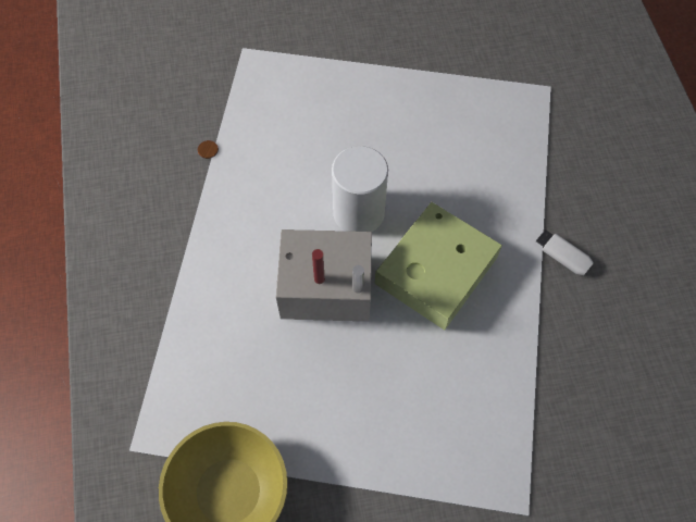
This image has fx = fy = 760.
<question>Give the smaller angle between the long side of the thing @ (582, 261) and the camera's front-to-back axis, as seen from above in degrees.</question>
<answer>50</answer>
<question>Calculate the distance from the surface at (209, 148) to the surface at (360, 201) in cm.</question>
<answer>17</answer>
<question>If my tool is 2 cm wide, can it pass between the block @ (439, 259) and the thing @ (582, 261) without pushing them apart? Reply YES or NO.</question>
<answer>YES</answer>
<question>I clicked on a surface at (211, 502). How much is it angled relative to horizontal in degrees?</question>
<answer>0</answer>
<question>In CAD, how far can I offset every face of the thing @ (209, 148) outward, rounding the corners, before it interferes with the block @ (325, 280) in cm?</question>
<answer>12</answer>
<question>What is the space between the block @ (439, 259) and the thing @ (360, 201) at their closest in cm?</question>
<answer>3</answer>
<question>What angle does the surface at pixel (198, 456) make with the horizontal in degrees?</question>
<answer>50</answer>
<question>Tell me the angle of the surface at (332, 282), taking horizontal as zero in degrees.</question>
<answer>0</answer>
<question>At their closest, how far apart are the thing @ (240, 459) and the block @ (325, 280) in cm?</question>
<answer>10</answer>
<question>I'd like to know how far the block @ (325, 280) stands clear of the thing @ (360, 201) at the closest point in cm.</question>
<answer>2</answer>
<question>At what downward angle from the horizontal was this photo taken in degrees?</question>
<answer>64</answer>
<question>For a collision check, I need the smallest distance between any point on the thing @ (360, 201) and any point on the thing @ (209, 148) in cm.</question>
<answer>12</answer>
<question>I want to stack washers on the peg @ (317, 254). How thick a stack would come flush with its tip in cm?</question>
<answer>4</answer>
